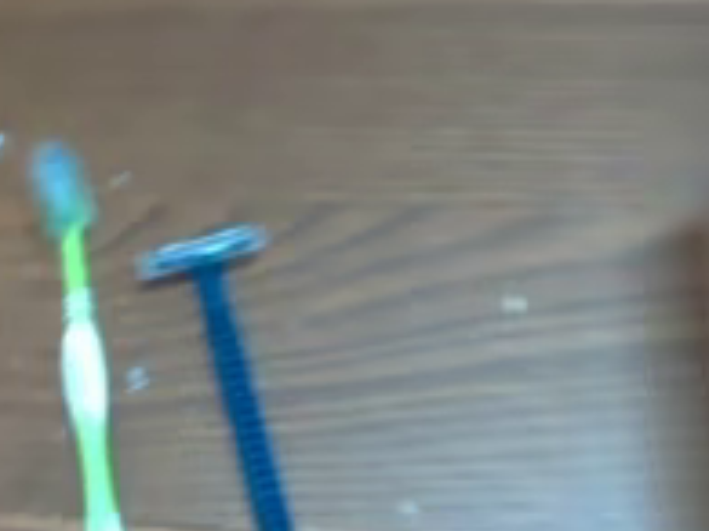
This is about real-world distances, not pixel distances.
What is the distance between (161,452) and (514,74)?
0.654 feet

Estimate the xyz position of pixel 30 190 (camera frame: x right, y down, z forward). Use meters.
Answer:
(-0.127, -0.029, 0.448)

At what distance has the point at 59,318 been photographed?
42.7cm

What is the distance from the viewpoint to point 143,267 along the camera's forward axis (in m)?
0.44

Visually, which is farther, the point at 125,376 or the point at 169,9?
the point at 169,9

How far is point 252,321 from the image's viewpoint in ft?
1.41

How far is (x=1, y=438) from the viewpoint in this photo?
1.346 feet

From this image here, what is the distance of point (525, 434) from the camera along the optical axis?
41.4cm

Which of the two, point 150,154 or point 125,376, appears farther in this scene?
point 150,154

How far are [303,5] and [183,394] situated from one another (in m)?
0.17

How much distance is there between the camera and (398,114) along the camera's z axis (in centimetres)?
46.3

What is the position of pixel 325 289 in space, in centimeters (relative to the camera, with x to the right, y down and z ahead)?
(-1.2, 0.8, 43.4)

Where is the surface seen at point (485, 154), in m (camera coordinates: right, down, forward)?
(0.047, -0.042, 0.457)

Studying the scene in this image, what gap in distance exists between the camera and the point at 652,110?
465mm

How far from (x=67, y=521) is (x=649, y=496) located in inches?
7.66

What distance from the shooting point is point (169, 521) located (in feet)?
1.31

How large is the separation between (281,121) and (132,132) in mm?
59

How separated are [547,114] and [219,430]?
0.17 metres

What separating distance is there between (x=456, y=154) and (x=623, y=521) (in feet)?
0.47

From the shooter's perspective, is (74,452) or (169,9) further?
(169,9)

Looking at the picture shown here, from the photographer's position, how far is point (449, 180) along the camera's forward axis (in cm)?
45.2
